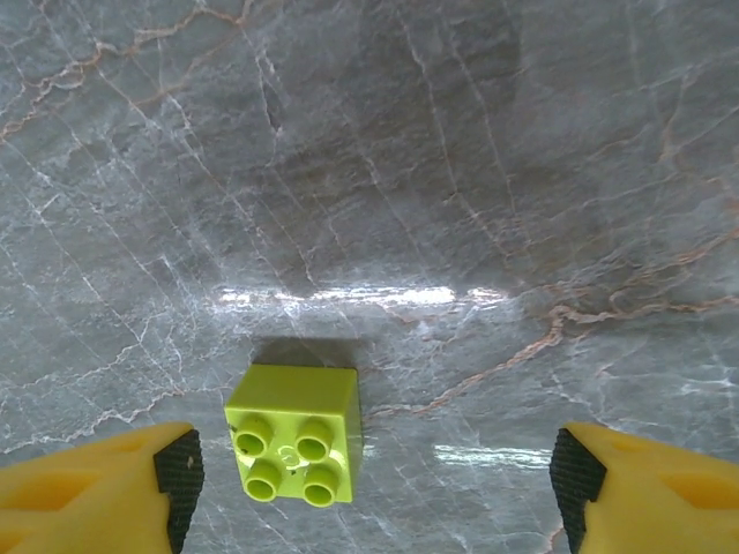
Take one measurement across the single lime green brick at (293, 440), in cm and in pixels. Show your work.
True size ≈ 3.6 cm
Edge pixels: (291, 497), (297, 366)
Apparent size = √((297 − 291)² + (497 − 366)²) = 131 px
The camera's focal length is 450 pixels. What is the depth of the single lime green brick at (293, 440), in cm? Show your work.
Depth = focal length × true size ÷ apparent size = 450 × 3.6 ÷ 131 = 12.4 cm
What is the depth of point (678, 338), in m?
0.109
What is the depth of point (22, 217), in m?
0.121
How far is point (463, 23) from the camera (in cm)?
8.8
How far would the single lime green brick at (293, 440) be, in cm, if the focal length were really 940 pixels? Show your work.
Depth = focal length × true size ÷ apparent size = 940 × 3.6 ÷ 131 = 25.8 cm
